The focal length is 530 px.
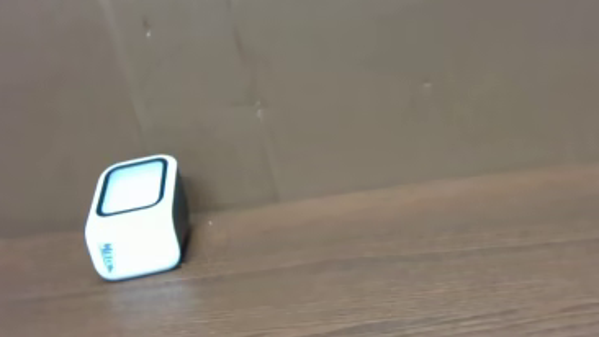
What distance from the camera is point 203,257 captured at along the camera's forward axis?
563 mm

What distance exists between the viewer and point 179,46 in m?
0.61

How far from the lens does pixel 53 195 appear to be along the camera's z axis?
0.71m

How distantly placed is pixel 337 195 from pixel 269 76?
0.531ft

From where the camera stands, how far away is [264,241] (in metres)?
0.57

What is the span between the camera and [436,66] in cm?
57.6

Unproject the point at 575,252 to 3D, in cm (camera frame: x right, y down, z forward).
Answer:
(23.1, 7.0, 42.5)

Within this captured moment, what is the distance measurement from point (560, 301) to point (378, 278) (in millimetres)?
148

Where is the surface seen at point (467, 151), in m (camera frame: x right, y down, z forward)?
(0.194, -0.020, 0.604)

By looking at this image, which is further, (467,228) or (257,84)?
(257,84)

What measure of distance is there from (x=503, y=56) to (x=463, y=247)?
222 mm

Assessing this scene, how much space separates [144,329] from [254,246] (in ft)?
0.48

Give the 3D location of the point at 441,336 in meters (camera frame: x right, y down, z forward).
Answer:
(0.102, 0.121, 0.369)

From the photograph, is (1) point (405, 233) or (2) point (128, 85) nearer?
(1) point (405, 233)

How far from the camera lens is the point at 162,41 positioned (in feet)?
2.01

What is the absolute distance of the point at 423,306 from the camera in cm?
40.4

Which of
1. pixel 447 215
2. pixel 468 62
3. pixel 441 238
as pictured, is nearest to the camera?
pixel 441 238

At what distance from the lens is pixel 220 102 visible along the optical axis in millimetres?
630

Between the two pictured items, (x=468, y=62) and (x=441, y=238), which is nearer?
(x=441, y=238)

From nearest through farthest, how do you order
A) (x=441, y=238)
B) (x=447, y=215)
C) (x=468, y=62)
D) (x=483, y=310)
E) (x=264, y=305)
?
(x=483, y=310)
(x=264, y=305)
(x=441, y=238)
(x=447, y=215)
(x=468, y=62)

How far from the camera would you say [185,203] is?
2.018 feet

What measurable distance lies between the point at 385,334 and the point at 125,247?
28.8cm

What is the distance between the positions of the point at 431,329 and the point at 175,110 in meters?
0.40
